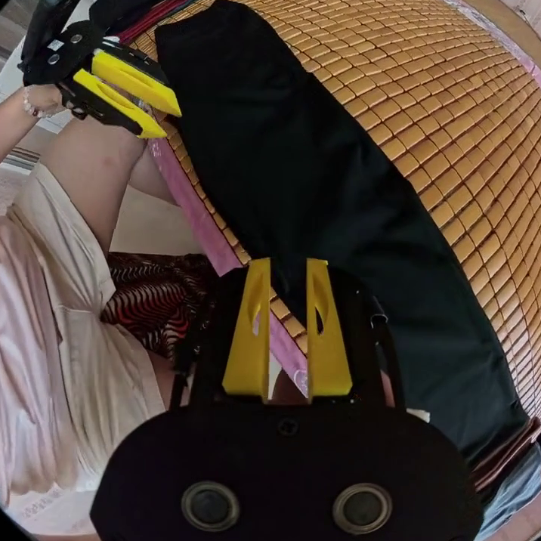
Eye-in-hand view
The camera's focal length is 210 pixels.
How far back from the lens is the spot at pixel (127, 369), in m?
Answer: 0.23m
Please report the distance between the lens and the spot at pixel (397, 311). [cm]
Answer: 21cm
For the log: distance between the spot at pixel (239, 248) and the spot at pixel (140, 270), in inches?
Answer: 13in
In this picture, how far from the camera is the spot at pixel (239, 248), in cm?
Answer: 25cm
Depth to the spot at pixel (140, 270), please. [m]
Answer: 0.44m
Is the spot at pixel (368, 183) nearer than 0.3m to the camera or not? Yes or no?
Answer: yes
